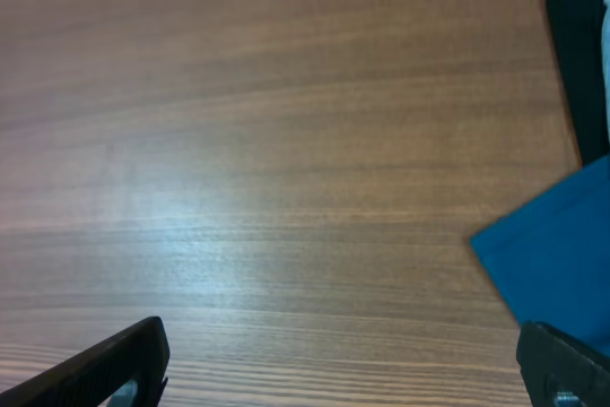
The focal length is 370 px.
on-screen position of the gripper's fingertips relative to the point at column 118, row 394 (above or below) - Above
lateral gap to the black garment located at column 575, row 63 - Right 20.7 cm
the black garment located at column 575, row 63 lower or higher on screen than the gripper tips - Higher
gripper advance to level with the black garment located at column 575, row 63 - 29.0 cm
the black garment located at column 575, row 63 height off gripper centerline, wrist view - Up 4.8 cm
